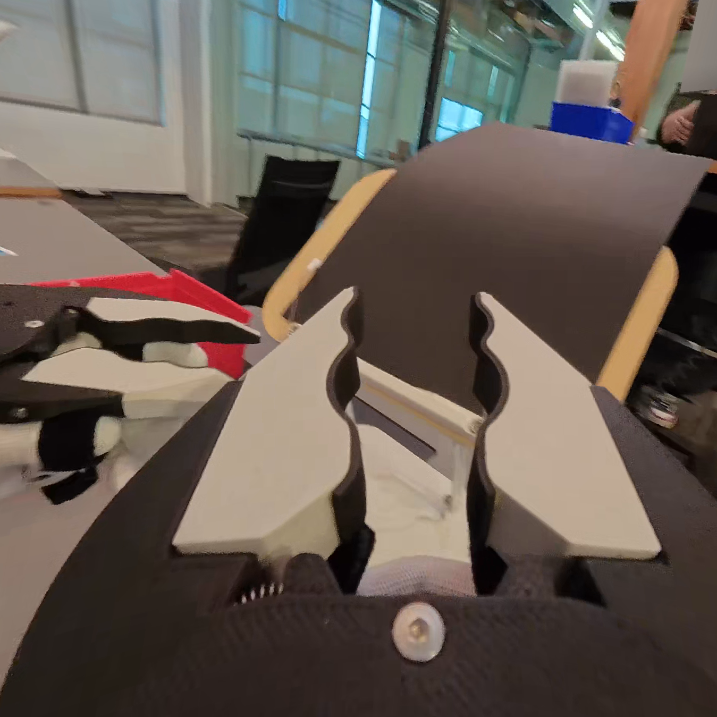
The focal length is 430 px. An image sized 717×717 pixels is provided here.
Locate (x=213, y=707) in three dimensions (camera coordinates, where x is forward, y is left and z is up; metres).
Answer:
(0.048, 0.014, -0.035)

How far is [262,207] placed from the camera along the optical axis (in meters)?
1.249

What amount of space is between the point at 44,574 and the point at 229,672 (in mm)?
418

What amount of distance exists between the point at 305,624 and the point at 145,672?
0.017m

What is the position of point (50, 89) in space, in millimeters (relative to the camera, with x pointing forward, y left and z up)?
(4229, 2729, 2460)

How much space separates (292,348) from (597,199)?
15.16 inches

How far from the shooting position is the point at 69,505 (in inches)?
17.29

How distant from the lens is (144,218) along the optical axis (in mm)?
4251

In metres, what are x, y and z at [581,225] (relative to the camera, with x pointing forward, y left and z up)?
(0.356, -0.205, 0.121)

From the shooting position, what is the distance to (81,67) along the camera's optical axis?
14.070ft

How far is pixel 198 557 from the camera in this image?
6.6 cm

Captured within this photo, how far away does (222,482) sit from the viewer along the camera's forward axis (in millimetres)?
76

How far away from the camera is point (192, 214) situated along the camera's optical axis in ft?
15.332

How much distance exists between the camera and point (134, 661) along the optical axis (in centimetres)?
5.6

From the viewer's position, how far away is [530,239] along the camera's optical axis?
1.211ft

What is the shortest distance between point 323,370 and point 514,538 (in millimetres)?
52
